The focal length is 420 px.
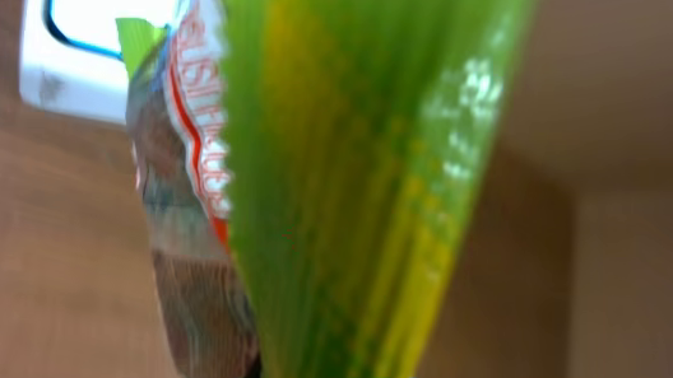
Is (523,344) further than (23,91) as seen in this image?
Yes

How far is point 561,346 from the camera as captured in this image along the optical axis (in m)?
0.682

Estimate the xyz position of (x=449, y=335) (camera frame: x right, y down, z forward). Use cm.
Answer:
(13.8, 18.1, 51.7)

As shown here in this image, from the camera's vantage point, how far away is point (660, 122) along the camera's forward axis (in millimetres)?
520

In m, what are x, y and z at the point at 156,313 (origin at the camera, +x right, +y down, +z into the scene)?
(-0.140, 0.097, 0.308)

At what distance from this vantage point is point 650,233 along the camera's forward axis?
2.173 feet

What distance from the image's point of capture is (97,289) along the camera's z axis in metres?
0.284

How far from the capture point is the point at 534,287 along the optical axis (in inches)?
25.71

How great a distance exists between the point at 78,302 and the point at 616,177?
74.9 centimetres

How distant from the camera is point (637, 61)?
0.428 meters

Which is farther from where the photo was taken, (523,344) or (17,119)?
(523,344)

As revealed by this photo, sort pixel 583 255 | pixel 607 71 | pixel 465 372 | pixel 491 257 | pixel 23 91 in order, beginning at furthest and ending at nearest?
pixel 583 255, pixel 491 257, pixel 465 372, pixel 607 71, pixel 23 91

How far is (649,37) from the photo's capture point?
39.6cm

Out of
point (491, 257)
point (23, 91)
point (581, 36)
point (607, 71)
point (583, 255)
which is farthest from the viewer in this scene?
point (583, 255)

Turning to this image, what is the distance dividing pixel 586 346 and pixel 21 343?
750 millimetres

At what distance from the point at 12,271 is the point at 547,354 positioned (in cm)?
69.8

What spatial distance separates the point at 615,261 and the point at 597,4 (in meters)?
0.471

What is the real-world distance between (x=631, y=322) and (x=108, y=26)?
0.767 meters

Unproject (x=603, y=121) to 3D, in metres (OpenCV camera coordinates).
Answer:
(0.332, -0.084, 0.540)

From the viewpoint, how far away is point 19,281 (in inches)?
10.08

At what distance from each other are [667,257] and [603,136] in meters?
0.224

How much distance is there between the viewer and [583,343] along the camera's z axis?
681mm

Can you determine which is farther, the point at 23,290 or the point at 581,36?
the point at 581,36
